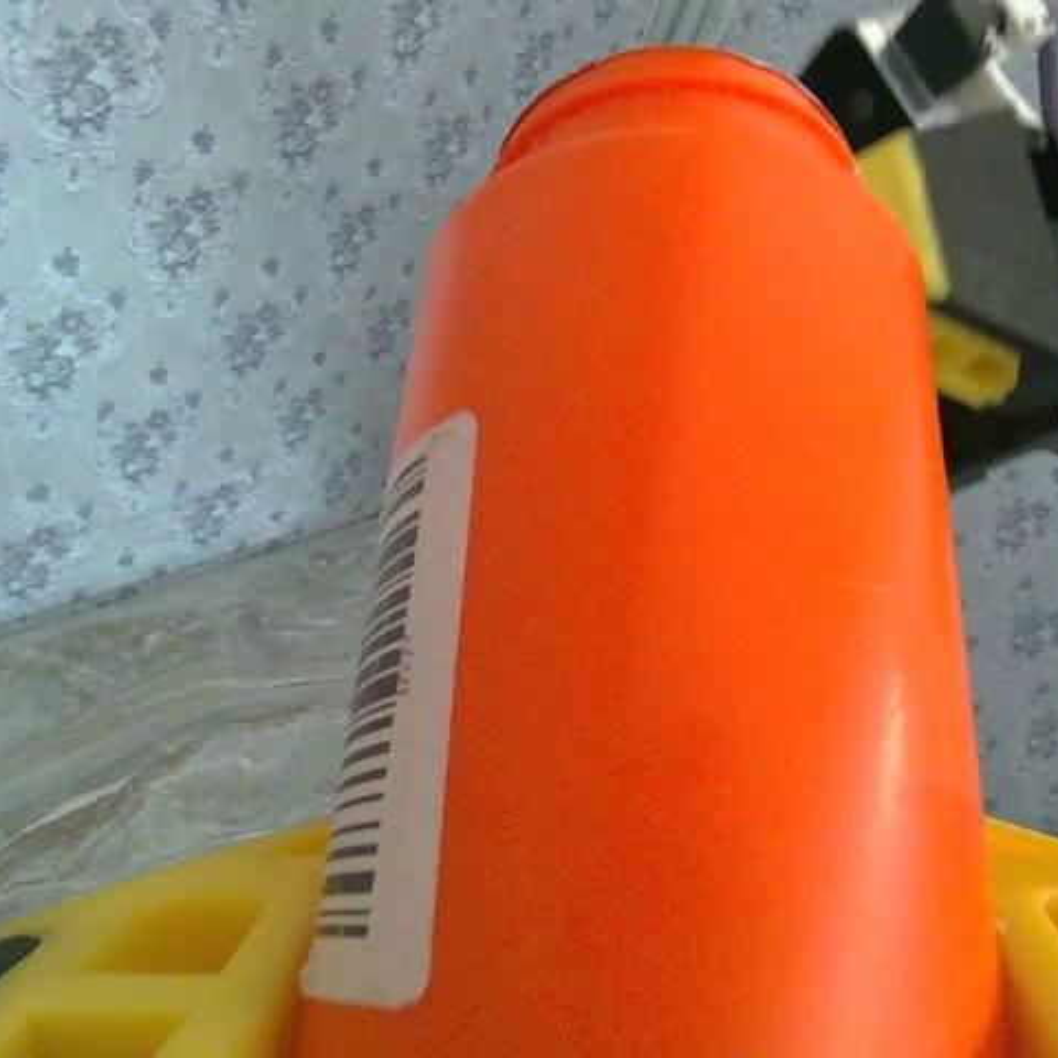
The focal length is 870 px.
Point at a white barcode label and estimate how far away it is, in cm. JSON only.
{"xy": [369, 959], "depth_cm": 5.4}
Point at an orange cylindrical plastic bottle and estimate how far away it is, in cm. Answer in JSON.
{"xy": [710, 836], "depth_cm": 5.1}
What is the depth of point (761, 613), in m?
0.06
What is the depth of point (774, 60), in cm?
65.5
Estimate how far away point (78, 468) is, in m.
0.46
